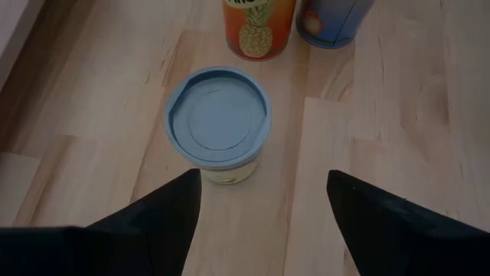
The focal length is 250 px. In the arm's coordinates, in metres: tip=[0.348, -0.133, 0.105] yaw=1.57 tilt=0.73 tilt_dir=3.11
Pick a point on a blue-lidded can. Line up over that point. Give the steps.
Blue-lidded can: at (218, 115)
Where the gripper would land: (255, 211)
Gap right in the picture ~ -0.027 m
Gap up in the picture ~ 0.051 m
Picture right, in the arm's axes = (cos(yaw), sin(yaw)) = (cos(1.57), sin(1.57)) = (0.001, 1.000)
Picture up, in the arm's axes = (-sin(yaw), cos(yaw)) = (-1.000, 0.001)
Move = gap right * picture right + gap up * picture up = -0.027 * (0.001, 1.000) + 0.051 * (-1.000, 0.001) = (-0.051, -0.027) m
New position = tip + move = (0.348, -0.133) + (-0.051, -0.027) = (0.297, -0.160) m
Length of the move = sqrt((-0.051)**2 + (-0.027)**2) = 0.058 m
Already lined up (within 0.02 m)? 0.058 >= 0.02, so no
